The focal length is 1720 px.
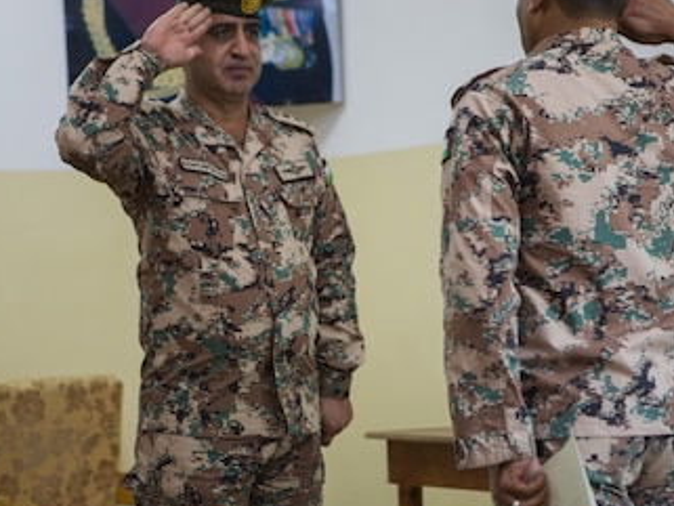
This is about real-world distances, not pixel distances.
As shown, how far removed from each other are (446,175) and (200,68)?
133 centimetres

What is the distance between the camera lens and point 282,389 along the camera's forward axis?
387 cm

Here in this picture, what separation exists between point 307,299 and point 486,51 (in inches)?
86.0

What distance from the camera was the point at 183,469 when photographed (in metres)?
3.81

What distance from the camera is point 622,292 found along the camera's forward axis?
9.11 ft

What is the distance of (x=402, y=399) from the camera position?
6.32m

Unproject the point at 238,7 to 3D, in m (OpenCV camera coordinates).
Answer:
(-0.23, -0.57, 4.01)

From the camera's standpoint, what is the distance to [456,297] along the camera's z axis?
2.74 metres

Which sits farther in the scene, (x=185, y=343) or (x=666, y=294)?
(x=185, y=343)

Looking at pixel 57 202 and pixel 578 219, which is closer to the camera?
pixel 578 219

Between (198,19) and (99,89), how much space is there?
286 mm

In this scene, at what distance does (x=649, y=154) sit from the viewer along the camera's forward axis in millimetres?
2841

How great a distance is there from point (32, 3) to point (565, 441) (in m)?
4.23

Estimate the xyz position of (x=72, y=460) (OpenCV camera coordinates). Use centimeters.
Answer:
(-98, 77, 632)

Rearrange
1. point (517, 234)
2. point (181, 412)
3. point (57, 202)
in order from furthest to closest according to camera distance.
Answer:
point (57, 202) → point (181, 412) → point (517, 234)

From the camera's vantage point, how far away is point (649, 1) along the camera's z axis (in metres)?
3.07

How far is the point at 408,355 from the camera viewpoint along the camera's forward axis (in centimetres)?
630

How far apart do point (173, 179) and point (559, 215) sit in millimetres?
1333

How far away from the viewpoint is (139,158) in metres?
3.84

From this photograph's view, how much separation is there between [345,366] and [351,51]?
269 centimetres

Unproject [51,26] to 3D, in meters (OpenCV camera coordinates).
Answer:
(-1.08, -0.86, 6.51)

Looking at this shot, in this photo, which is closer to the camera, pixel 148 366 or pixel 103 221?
pixel 148 366

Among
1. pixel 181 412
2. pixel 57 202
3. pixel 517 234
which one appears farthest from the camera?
pixel 57 202
